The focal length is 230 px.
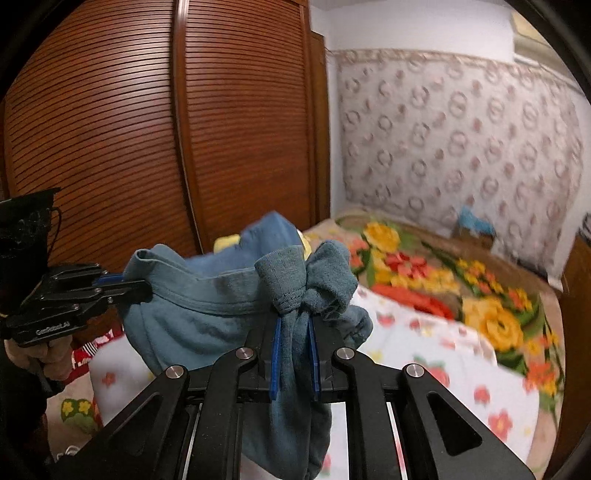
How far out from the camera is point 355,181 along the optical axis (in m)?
2.054

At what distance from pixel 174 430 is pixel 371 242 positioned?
1121 millimetres

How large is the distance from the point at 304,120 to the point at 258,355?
1.193 metres

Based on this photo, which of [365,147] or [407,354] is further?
[365,147]

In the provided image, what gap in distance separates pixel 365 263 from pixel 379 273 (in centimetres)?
8.6

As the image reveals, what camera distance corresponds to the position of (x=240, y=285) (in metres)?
0.147

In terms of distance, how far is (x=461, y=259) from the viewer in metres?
0.924

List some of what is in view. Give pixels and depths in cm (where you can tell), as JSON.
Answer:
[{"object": "white flowered sheet", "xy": [424, 354], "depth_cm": 29.5}, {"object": "wooden louvred wardrobe", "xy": [110, 129]}, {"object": "pants", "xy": [192, 317], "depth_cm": 14.3}, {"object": "floral blanket", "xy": [480, 302], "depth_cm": 68.4}]

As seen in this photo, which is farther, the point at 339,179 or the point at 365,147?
the point at 339,179

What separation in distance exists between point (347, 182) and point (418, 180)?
70.5 centimetres

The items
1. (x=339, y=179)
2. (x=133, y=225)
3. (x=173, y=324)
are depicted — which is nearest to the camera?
(x=173, y=324)

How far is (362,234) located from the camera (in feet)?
3.728

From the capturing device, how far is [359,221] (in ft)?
4.129

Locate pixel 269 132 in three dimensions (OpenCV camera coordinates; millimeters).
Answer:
(-108, -529, 908)

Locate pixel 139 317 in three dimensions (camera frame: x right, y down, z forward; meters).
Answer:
(-0.117, 0.048, 0.142)

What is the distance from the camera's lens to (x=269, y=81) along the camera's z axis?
793 mm

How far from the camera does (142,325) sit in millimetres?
141

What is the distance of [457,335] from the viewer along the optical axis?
0.323 m
